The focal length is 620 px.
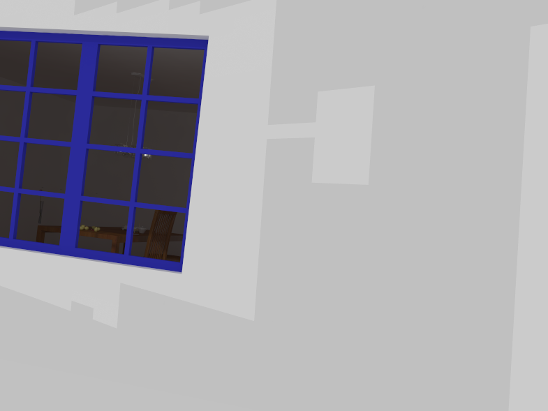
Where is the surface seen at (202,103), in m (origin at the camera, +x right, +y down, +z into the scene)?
(-0.43, -0.61, 3.72)

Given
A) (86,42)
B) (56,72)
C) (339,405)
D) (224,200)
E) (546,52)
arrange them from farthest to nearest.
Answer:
(56,72) > (86,42) > (224,200) > (339,405) > (546,52)

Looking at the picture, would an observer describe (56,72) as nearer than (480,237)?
No

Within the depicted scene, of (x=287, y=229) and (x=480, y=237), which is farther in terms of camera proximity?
(x=287, y=229)

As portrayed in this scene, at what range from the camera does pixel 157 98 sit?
390 centimetres

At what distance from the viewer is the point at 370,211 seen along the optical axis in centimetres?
341

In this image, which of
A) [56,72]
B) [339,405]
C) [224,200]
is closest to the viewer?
[339,405]

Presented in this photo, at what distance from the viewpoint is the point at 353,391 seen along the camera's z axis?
339 cm

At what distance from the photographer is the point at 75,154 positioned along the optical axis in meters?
4.04

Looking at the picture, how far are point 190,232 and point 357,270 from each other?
103 cm

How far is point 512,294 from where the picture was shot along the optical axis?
3.18 metres

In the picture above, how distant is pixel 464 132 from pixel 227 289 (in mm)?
1596

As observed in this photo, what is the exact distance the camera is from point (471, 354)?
3224 mm

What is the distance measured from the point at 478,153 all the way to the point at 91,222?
7.66 meters

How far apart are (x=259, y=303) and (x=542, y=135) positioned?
1788 mm

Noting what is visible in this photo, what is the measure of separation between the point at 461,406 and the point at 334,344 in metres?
0.75

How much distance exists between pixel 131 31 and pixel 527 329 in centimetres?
287

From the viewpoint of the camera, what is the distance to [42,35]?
4.15 metres

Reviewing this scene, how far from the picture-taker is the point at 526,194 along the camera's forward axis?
3184 millimetres

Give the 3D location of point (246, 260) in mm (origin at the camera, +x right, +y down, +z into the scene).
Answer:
(-162, 321, 3597)

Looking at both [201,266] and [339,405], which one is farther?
[201,266]

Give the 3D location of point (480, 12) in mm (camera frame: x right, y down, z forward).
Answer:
(1102, -1027, 3290)

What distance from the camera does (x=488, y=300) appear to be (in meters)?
3.21
